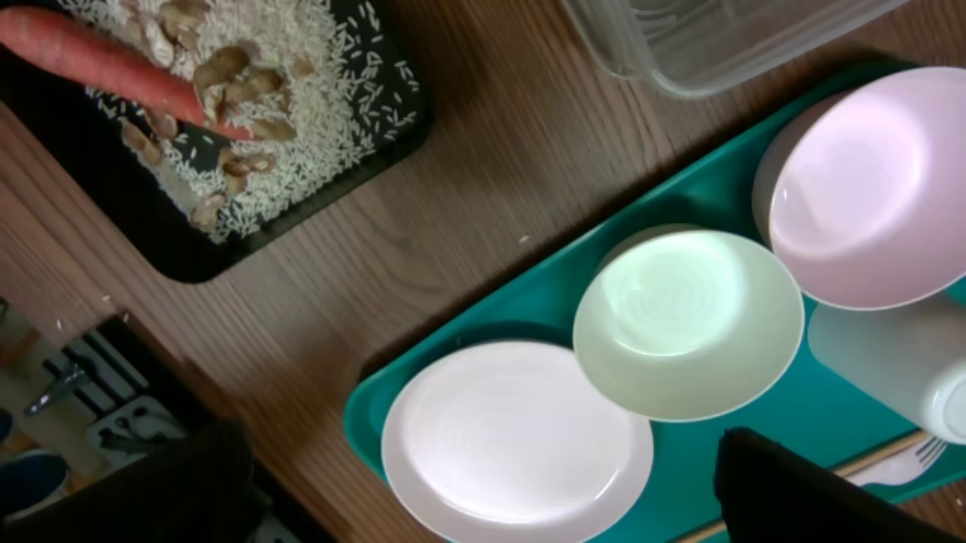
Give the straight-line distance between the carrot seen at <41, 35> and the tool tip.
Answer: My estimate: 0.309 m.
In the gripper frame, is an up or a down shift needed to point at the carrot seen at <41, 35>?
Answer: Move up.
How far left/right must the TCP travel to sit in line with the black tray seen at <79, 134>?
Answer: It comes to 0.231 m left.
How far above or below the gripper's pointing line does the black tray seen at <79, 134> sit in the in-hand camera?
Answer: 0.021 m up.
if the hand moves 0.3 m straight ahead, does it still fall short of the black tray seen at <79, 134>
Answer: no
